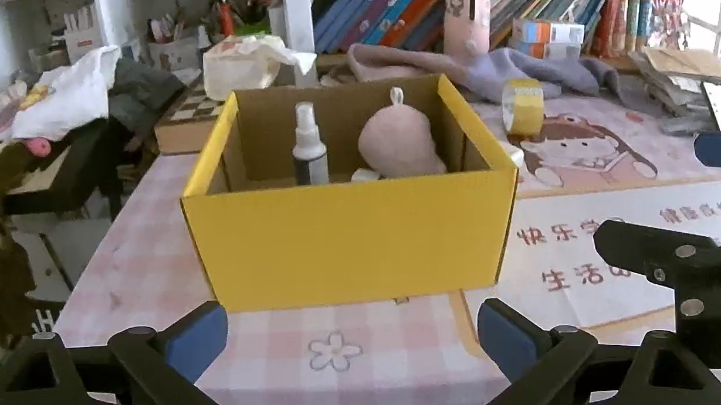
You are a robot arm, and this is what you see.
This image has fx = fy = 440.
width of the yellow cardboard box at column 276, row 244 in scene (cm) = 24
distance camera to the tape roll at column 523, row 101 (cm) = 55
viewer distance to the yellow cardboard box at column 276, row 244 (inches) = 12
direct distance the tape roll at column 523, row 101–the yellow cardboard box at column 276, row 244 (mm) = 403
